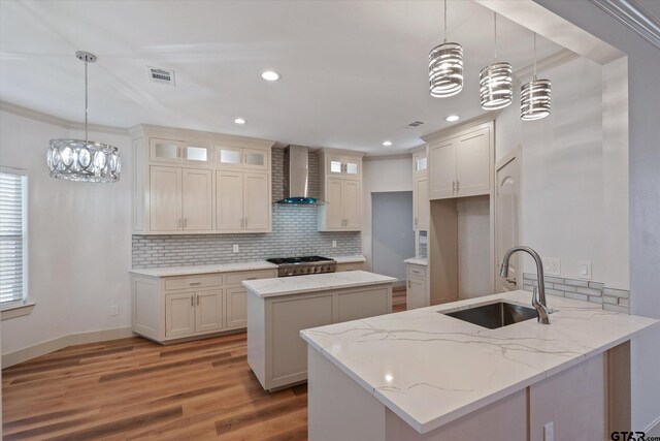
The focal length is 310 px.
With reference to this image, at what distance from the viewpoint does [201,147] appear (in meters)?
4.25

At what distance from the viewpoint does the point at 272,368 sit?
2662 mm

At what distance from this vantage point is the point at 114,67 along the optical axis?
246 cm

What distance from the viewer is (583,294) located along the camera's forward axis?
212 cm

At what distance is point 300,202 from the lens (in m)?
5.09

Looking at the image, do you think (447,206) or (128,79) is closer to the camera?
(128,79)

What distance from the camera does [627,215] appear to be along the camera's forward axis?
183cm

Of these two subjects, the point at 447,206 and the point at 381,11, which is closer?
the point at 381,11

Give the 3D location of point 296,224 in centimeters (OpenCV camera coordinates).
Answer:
(-56, 7, 525)

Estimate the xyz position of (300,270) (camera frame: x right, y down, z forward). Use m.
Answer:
(-0.43, 0.72, 4.54)

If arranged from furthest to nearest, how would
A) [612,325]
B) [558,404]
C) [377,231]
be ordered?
[377,231] > [612,325] > [558,404]

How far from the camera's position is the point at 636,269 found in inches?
74.1

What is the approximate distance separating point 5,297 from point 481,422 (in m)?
4.42

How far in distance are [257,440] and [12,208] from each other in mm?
3476

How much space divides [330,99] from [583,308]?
263 centimetres

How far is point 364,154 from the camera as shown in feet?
18.3

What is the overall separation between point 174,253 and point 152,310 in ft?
2.64

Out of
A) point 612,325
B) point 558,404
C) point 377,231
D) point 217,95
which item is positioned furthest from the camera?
point 377,231

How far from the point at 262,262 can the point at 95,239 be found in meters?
2.12

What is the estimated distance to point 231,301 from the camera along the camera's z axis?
4141 millimetres

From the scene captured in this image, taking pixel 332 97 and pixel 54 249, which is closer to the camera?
pixel 332 97

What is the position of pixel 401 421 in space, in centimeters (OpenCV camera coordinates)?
(25, 70, 108)

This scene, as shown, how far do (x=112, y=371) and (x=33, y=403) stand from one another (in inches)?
24.2
